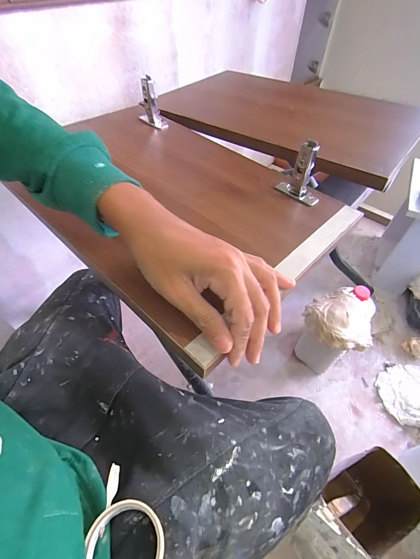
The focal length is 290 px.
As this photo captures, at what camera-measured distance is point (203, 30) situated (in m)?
0.772

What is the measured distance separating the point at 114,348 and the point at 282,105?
22.25 inches

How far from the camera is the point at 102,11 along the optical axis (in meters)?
0.549

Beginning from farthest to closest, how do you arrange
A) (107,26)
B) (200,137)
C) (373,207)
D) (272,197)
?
(373,207)
(107,26)
(200,137)
(272,197)

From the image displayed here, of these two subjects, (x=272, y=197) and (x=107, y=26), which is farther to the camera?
(x=107, y=26)

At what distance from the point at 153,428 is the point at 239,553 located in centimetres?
18.3

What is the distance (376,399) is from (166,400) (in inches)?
25.09

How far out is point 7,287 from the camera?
73.6 centimetres

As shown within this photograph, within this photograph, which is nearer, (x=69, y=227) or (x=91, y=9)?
(x=69, y=227)

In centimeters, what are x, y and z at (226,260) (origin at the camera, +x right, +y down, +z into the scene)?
(1.3, -1.5, 22.6)

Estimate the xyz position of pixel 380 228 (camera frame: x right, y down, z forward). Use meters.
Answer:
(0.716, -0.213, 1.206)

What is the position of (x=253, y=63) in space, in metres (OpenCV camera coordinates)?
(0.135, -0.676, 0.899)

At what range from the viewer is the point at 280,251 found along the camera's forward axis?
1.073ft

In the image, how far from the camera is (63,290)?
58.6cm

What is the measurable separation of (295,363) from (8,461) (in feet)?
2.377

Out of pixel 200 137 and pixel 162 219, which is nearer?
pixel 162 219

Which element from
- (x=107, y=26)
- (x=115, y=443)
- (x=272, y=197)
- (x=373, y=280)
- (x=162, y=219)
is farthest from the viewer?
(x=373, y=280)

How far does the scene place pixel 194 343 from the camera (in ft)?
0.826

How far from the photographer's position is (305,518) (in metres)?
0.465

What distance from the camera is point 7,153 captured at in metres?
0.260

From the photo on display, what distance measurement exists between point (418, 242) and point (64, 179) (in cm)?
95.1

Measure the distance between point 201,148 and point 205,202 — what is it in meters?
0.145

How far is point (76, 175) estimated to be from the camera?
0.800 feet
